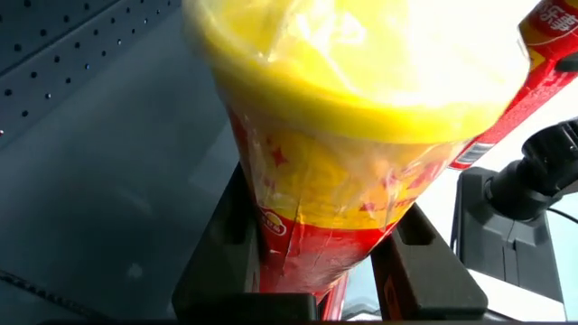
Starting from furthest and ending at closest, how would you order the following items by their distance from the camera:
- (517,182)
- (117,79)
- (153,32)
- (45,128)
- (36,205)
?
(517,182), (153,32), (117,79), (45,128), (36,205)

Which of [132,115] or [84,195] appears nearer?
[84,195]

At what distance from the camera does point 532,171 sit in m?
0.44

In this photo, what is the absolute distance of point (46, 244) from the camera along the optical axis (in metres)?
0.22

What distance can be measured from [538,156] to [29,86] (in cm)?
60.8

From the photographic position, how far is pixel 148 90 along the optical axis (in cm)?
31.6

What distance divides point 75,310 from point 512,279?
53.3 centimetres

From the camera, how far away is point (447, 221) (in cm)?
50.8

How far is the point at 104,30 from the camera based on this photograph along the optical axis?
1.040ft

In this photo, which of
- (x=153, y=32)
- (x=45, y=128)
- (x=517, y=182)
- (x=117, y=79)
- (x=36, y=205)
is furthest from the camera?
(x=517, y=182)

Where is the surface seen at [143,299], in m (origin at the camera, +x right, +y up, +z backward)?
(-0.103, -0.093, -0.211)

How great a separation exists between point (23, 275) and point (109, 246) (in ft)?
0.17

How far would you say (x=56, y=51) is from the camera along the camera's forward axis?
0.894ft

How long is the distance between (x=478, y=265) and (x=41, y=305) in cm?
51.3

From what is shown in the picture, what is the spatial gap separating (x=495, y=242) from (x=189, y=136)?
1.599 feet

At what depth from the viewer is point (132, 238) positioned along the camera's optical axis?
0.756ft

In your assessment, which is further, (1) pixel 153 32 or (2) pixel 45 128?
(1) pixel 153 32

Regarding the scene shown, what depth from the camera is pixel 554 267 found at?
0.46 m

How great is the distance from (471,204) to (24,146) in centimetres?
60.4

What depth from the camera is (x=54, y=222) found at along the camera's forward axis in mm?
227

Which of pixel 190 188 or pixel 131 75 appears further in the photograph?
pixel 131 75

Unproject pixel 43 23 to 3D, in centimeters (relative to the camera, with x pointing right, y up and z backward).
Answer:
(-21.1, 12.5, -25.7)

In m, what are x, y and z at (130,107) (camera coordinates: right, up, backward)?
(-0.159, 0.061, -0.299)
